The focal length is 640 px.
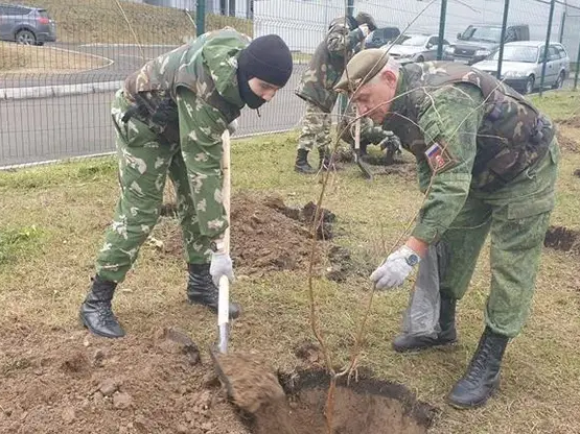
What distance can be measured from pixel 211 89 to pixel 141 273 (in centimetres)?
177

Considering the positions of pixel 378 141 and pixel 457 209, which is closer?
pixel 457 209

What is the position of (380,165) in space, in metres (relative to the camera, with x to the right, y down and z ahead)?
(1.07, -0.61, 7.59)

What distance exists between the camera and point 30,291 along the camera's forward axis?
3.69 meters

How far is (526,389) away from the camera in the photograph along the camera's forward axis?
3.10 meters

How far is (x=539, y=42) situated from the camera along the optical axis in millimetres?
17294

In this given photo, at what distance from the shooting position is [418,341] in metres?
3.34

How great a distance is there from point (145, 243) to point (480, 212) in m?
2.39

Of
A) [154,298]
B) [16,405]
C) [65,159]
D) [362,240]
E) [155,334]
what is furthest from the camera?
[65,159]

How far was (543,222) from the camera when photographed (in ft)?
9.25

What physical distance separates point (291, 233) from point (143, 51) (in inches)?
103

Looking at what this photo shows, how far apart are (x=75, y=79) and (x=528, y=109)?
5.91 meters

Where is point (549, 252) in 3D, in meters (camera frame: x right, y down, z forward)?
(1.97, 0.27, 4.94)

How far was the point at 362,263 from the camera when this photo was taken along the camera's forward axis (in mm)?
4506

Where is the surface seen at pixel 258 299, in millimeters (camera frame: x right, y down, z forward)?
(-188, 497, 3808)

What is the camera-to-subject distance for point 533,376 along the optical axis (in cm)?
321

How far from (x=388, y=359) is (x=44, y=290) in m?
2.03

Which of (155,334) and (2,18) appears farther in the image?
(2,18)

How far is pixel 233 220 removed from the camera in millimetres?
4701

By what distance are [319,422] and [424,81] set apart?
158cm

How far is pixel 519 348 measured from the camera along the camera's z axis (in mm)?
3467

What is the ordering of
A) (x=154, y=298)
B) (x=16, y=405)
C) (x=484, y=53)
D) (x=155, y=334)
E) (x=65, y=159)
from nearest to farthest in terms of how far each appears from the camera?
(x=16, y=405) < (x=155, y=334) < (x=154, y=298) < (x=65, y=159) < (x=484, y=53)

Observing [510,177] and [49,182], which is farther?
[49,182]
